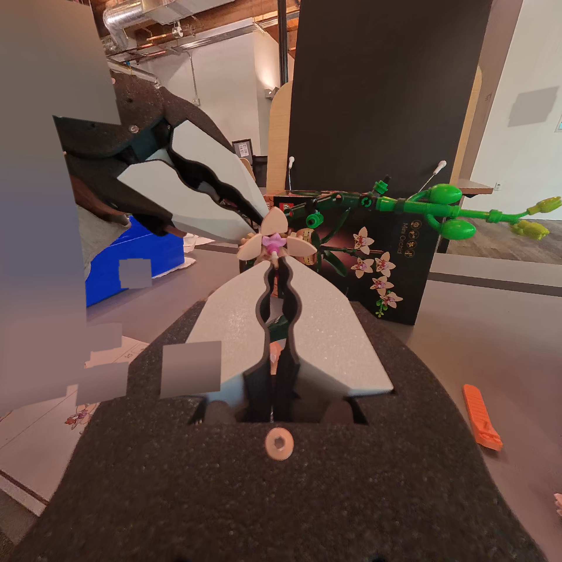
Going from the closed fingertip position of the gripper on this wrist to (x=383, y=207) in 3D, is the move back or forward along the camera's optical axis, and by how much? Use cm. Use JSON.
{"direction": "back", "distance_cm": 2.4}

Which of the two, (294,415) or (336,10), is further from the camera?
(336,10)

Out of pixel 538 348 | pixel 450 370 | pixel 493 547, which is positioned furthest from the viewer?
pixel 538 348

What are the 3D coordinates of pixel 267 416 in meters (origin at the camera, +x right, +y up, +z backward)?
(-0.014, -0.138, -0.241)

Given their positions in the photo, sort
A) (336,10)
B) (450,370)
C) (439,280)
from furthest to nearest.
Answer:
(439,280)
(336,10)
(450,370)

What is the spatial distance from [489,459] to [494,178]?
4.809 metres

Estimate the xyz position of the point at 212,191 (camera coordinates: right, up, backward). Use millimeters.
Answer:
(-50, 65, -172)

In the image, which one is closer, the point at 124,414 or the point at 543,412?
the point at 124,414

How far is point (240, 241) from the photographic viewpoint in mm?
157

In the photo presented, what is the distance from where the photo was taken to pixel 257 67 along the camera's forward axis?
4.040 meters

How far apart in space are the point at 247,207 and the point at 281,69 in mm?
1649

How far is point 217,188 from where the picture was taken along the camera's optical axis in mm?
159

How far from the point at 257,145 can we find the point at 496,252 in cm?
409.7

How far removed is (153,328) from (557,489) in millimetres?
478

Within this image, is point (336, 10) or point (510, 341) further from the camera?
point (336, 10)

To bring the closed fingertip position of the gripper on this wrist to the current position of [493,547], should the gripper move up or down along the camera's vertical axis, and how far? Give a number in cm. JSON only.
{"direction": "down", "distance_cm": 5.3}

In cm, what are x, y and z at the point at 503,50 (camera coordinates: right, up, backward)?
(283.1, 293.5, -300.2)

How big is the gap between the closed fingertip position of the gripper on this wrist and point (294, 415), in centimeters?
17.1

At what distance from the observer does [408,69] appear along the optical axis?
365 millimetres

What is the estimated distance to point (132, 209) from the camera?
142mm

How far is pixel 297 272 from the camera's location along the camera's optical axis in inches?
4.42

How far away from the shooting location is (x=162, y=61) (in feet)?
15.025

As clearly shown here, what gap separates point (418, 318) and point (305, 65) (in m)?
0.488

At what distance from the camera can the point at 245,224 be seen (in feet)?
0.500

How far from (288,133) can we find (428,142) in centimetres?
24.7

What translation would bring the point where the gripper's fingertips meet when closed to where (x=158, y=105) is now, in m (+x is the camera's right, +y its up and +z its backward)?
(-0.080, 0.106, -0.013)

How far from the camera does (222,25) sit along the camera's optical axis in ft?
12.340
